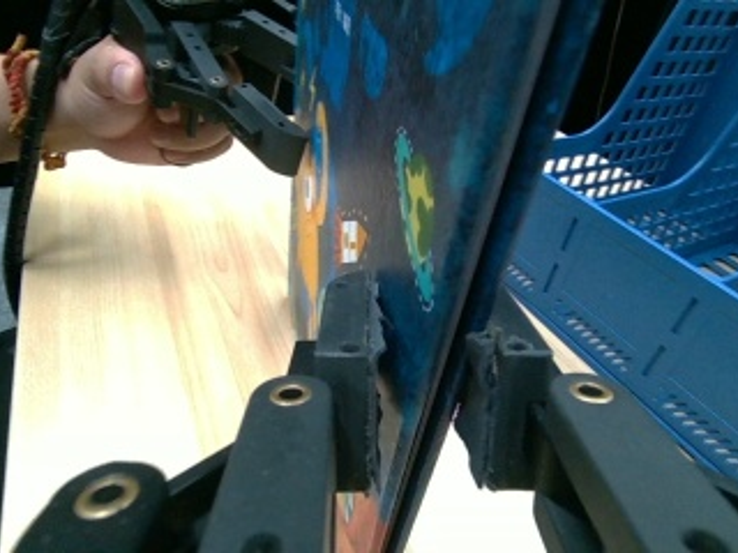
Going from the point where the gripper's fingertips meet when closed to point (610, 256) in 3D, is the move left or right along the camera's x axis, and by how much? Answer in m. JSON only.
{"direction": "right", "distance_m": 0.134}

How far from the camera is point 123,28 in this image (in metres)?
0.23

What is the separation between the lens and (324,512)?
0.05 metres

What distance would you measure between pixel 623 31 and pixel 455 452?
1524mm

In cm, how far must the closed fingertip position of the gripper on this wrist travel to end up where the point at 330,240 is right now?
7.1

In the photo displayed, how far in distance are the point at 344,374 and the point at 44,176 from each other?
1.495ft

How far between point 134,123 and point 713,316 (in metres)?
0.32

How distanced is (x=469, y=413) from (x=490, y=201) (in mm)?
36

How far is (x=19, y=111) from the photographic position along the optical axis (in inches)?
11.08

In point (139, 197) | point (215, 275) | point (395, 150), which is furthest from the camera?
point (139, 197)

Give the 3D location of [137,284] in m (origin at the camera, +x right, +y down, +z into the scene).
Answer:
(-0.155, 0.005, 0.336)

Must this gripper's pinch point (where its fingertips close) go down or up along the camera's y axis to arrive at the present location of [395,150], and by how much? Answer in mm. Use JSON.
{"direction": "up", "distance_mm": 29}

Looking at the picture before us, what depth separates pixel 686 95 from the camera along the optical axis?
437 millimetres

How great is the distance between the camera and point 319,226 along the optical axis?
7.60 inches

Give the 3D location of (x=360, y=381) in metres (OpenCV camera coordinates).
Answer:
(-0.001, 0.016, 0.076)

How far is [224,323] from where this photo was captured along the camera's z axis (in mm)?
315

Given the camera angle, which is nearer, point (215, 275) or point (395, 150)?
point (395, 150)

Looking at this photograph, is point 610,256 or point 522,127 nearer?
point 522,127

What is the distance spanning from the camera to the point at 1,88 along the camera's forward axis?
0.29 metres

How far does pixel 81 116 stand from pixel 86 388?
0.478ft

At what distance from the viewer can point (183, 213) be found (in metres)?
0.41

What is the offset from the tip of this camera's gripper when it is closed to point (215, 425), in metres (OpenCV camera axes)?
(-0.088, 0.070, 0.146)

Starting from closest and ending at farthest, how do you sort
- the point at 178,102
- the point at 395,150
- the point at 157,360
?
the point at 395,150 < the point at 178,102 < the point at 157,360

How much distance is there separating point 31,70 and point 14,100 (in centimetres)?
2.0

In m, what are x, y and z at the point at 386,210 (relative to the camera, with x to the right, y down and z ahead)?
(0.003, -0.013, 0.096)

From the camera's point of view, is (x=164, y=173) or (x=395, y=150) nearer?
(x=395, y=150)

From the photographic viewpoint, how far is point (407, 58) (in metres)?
0.08
